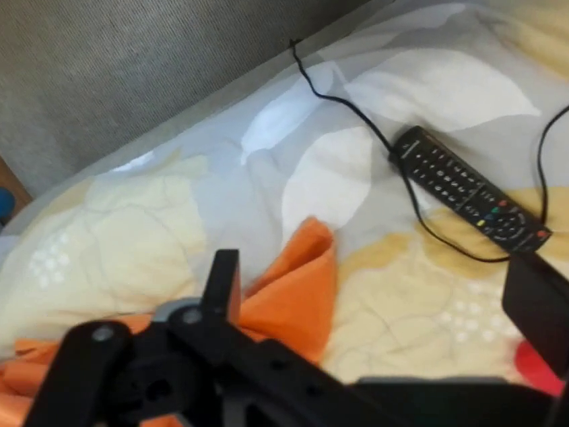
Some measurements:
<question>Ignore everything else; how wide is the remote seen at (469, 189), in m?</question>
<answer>roughly 0.050 m</answer>
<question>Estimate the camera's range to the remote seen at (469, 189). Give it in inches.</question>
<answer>roughly 21.6 in</answer>
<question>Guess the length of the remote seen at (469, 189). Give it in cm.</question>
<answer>roughly 21.1 cm</answer>
